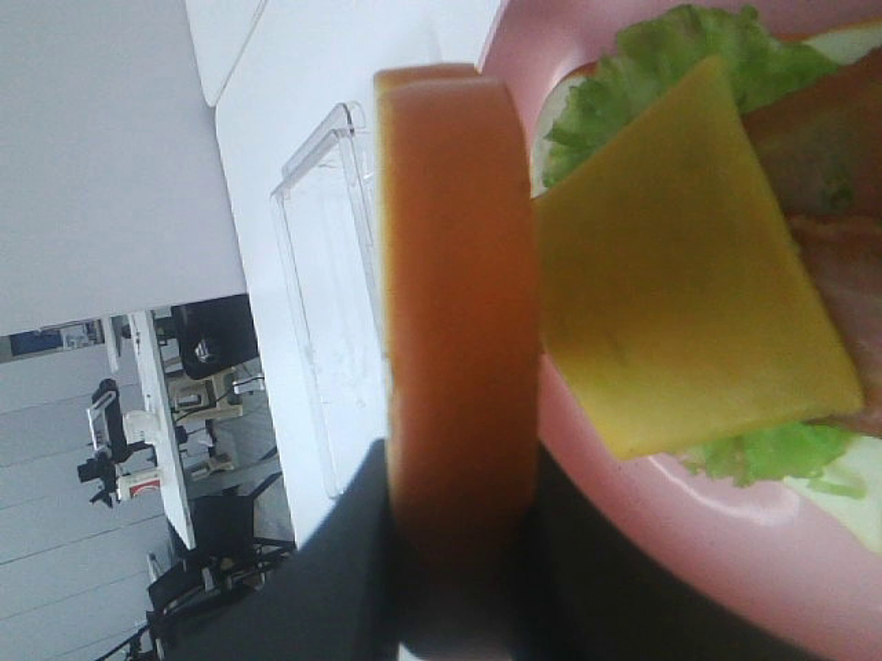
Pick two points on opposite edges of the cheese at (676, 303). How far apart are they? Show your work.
Real size ≈ 7.8 cm
Endpoints: (608, 145), (733, 435)
Size in the image = √((733 − 608)² + (435 − 145)²) = 316 px
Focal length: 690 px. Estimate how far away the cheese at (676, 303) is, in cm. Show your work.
Distance = focal length × real size ÷ size in the image = 690 × 7.8 ÷ 316 = 17.0 cm
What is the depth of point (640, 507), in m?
0.227
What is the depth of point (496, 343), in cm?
8.1
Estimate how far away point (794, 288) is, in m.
0.137
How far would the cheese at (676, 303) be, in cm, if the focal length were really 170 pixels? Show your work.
Distance = focal length × real size ÷ size in the image = 170 × 7.8 ÷ 316 = 4.2 cm
